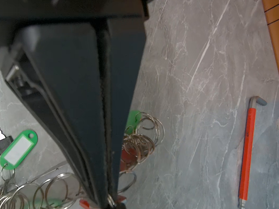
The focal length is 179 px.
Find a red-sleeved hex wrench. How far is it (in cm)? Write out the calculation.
Pixel: (247, 154)
Edges: (238, 199), (259, 96)
Apparent size = √((259 − 238)² + (199 − 96)²) = 105 px
Actual size ≈ 21.6 cm
Distance = focal length × actual size ÷ apparent size = 179 × 21.6 ÷ 105 = 36.8 cm
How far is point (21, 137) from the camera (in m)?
0.217
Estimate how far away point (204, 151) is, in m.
0.332
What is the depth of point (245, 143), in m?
0.371
